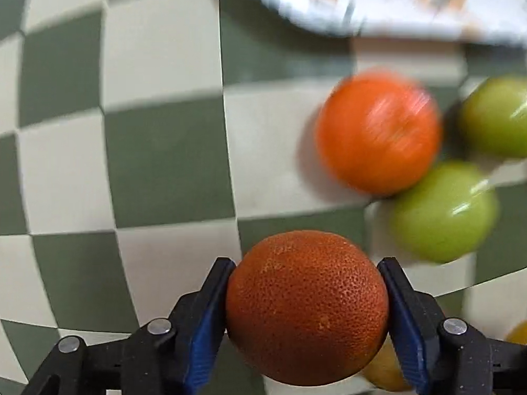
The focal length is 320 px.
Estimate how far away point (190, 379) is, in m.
0.060
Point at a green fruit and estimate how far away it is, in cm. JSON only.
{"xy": [446, 215], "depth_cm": 15.6}
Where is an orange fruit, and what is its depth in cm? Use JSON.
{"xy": [379, 125], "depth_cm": 14.8}
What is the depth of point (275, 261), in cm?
8.6
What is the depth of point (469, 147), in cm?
20.5
